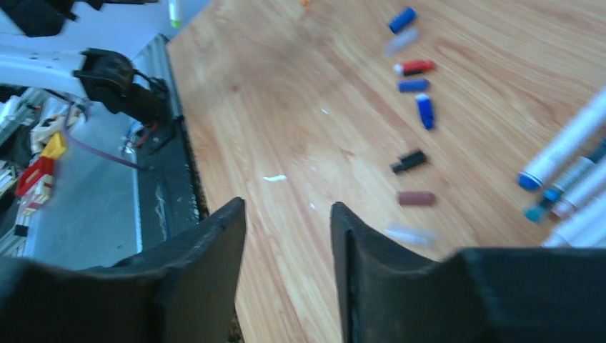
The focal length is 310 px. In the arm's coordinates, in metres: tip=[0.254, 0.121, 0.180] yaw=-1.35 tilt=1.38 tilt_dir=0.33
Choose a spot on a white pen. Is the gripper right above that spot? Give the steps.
White pen: at (584, 126)
Where the gripper would land: (382, 262)
Gap right in the image ≈ 0.171 m
Gap up in the image ≈ 0.083 m
Image right, in the arm's axes = (cos(yaw), sin(yaw)) = (cos(-1.35), sin(-1.35)) = (0.219, -0.976)
Image up, in the arm's axes = (-sin(yaw), cos(yaw)) = (0.976, 0.219)
Move = gap right · image right + gap up · image up = 0.171 · (0.219, -0.976) + 0.083 · (0.976, 0.219) = (0.118, -0.149) m
Goal = tip + move = (0.254, 0.121) + (0.118, -0.149) = (0.372, -0.028) m
Distance to move = √(0.118² + (-0.149)²) = 0.190 m
Lined up (within 0.02 m)? 0.190 ≥ 0.02, so no
